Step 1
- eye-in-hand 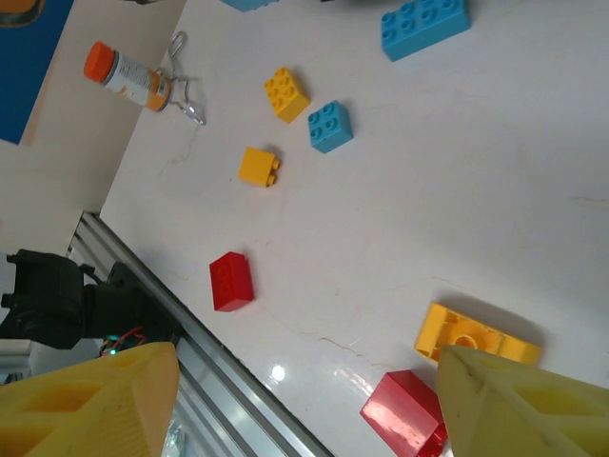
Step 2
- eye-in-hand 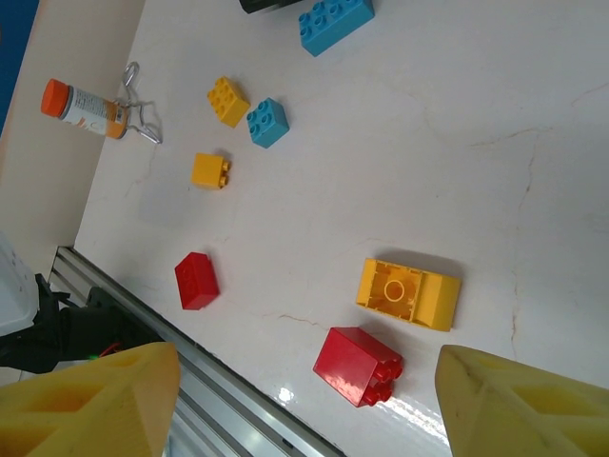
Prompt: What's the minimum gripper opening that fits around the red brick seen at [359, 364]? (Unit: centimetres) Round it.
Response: 5 cm, roughly.

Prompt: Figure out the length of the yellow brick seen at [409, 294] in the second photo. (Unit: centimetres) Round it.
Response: Probably 6 cm.

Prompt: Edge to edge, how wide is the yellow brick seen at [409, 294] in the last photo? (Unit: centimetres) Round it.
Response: The yellow brick seen at [409, 294] in the last photo: about 3 cm.

